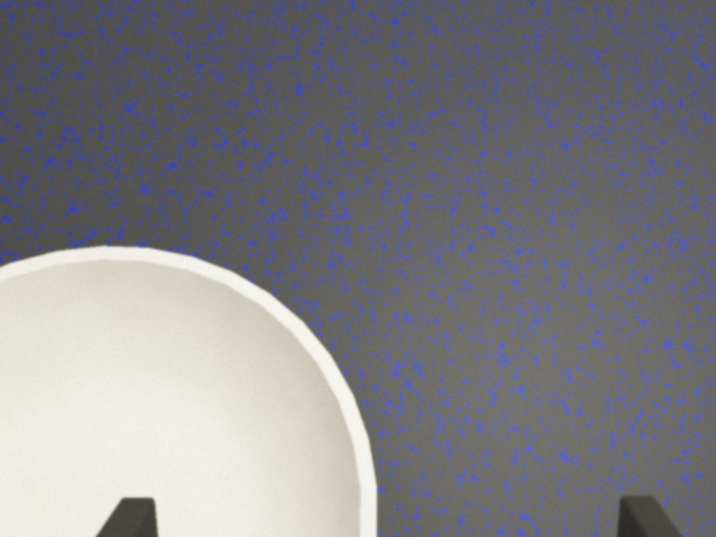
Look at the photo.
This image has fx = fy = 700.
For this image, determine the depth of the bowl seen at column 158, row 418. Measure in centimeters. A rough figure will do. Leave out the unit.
17
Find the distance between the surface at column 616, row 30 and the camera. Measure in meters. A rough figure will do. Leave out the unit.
0.23
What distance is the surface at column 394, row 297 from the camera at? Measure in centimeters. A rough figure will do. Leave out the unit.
19
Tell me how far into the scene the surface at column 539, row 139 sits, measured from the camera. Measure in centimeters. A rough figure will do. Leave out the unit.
21
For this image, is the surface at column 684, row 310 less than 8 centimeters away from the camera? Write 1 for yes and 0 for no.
0
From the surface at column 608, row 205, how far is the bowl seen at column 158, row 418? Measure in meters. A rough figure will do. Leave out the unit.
0.14
